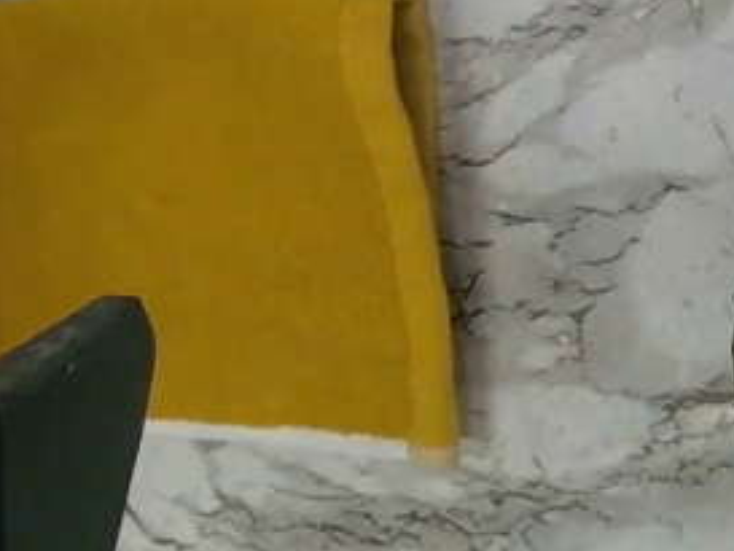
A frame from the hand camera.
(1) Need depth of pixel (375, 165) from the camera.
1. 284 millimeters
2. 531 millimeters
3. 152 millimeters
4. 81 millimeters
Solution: 1
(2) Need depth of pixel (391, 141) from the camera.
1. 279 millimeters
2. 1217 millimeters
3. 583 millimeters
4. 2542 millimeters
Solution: 1
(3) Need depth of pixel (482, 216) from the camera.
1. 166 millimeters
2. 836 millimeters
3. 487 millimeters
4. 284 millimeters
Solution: 4
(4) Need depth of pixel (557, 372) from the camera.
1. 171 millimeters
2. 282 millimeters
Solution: 2
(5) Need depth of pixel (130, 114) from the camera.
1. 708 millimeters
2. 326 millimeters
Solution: 2
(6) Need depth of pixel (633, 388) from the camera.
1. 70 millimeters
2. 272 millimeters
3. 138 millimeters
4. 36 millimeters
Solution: 2
